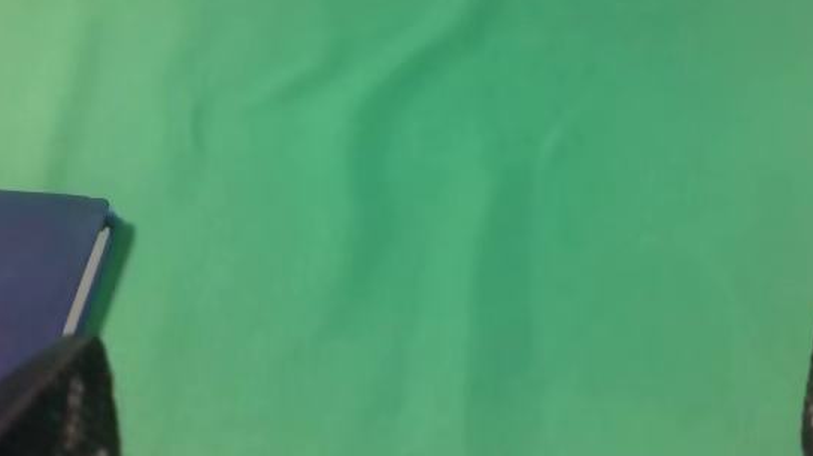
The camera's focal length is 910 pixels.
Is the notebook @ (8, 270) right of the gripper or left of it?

Left.

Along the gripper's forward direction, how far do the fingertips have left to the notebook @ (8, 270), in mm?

257 millimetres.

